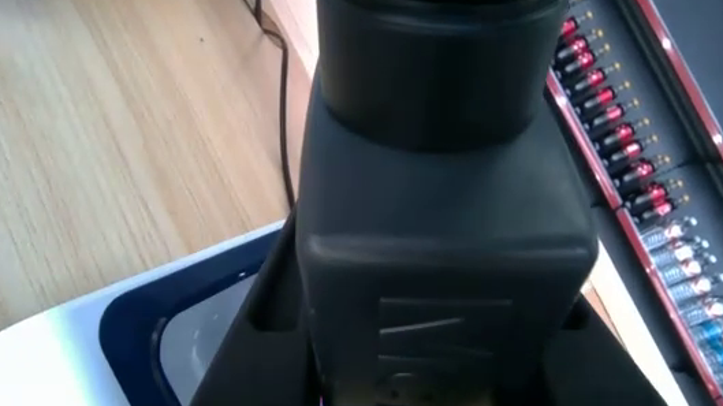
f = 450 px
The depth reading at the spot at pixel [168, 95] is 260 mm.
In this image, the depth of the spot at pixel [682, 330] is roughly 1527 mm.
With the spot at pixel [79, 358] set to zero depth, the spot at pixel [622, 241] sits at 1606 mm.
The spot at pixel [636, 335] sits 293 mm from the camera.
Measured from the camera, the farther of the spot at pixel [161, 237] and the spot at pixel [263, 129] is the spot at pixel [263, 129].
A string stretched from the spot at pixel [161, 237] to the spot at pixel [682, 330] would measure 1850 mm.
